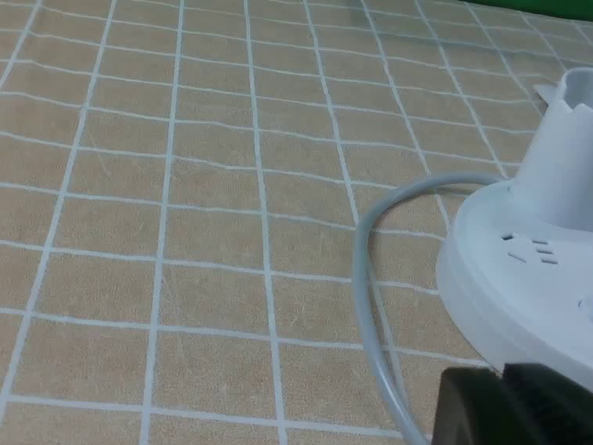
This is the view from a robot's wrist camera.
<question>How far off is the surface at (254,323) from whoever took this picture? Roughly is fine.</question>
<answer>Estimated at 294 mm.</answer>
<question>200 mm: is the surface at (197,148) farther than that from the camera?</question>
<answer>yes</answer>
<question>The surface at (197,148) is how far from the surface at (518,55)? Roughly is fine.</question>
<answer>It's about 312 mm.</answer>
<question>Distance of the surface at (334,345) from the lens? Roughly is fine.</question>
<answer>Depth: 293 mm.</answer>
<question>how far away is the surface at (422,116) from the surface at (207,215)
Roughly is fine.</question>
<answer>I get 189 mm.</answer>
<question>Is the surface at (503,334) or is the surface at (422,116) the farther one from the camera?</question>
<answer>The surface at (422,116), by depth.</answer>
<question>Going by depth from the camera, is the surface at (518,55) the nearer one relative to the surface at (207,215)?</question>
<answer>no</answer>
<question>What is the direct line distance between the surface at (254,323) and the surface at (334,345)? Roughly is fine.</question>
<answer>roughly 34 mm</answer>
